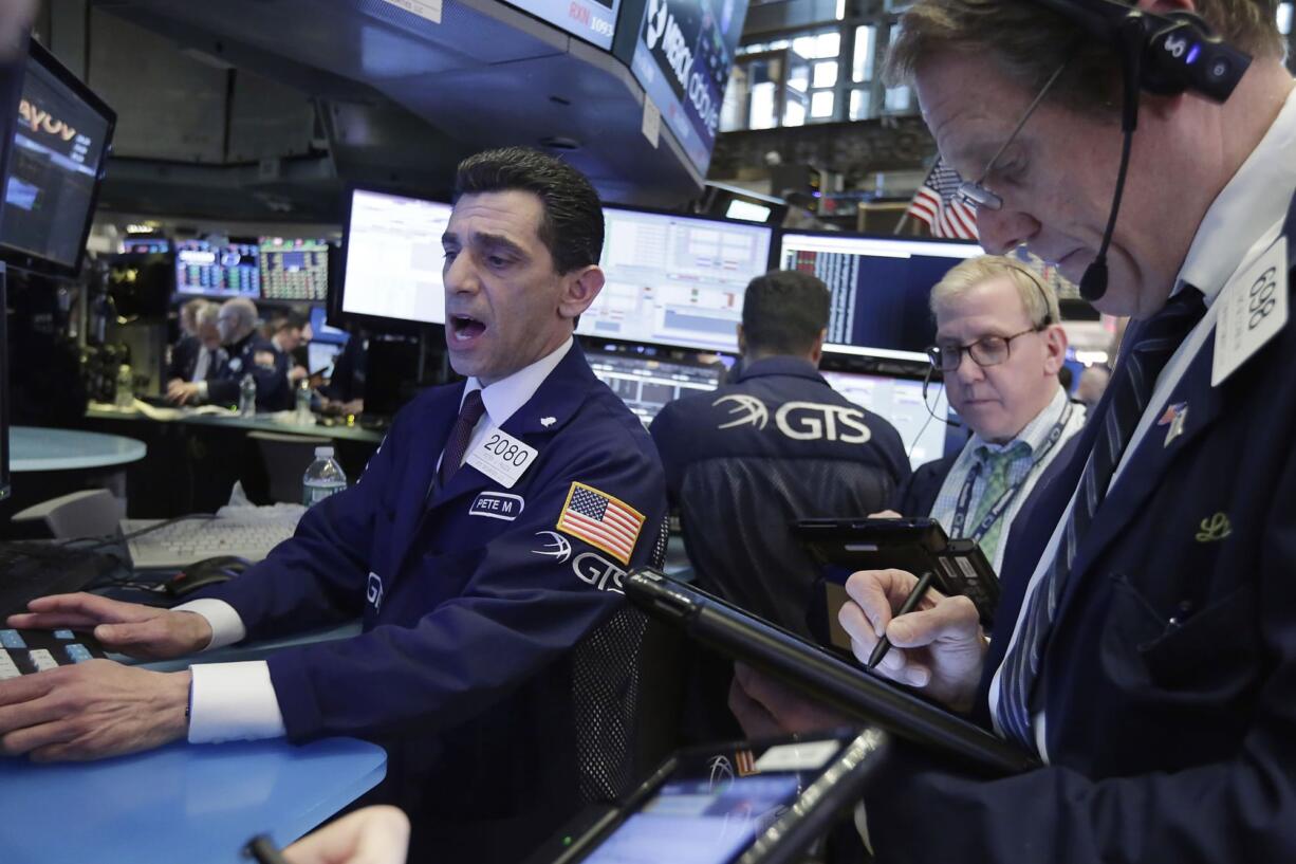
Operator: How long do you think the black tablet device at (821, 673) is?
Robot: That's around 0.3 m.
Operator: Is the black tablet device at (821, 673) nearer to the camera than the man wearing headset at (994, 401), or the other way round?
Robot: The black tablet device is the nearer one.
